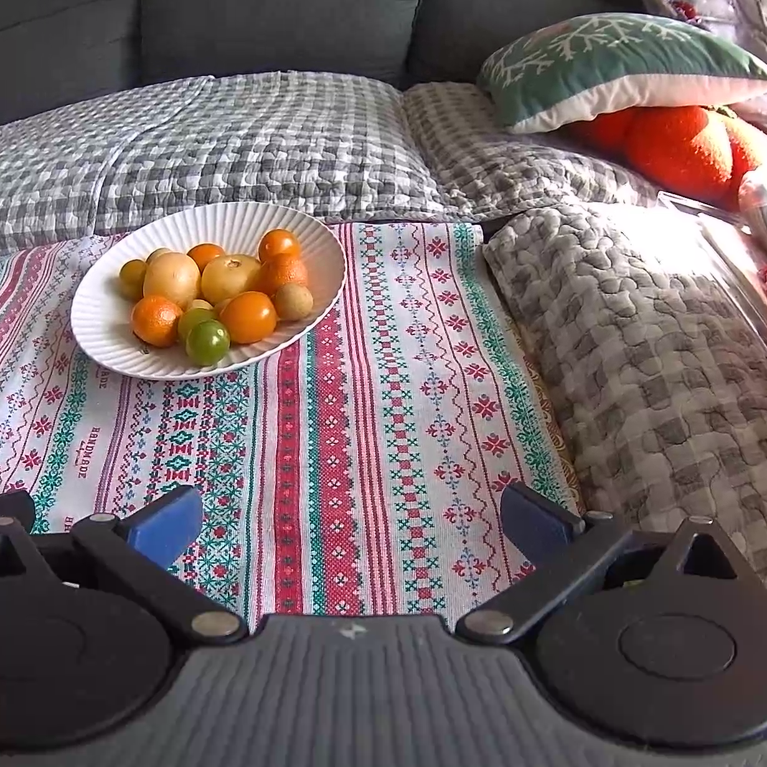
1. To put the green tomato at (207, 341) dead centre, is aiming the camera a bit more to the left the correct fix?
Yes.
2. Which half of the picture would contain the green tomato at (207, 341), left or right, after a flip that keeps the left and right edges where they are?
Left.
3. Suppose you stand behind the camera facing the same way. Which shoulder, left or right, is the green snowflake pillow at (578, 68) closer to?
Right.
